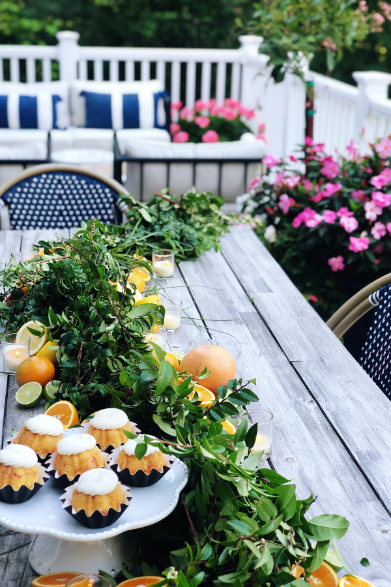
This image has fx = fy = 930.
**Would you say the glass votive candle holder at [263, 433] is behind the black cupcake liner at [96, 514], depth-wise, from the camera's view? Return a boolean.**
True

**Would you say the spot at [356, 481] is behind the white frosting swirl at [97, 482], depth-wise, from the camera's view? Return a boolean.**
True

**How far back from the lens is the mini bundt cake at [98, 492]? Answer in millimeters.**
Approximately 1089 mm

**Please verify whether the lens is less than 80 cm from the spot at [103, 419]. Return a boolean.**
False

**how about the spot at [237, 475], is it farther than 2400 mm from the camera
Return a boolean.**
False

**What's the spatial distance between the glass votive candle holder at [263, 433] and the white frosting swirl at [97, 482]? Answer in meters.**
Approximately 0.346 m

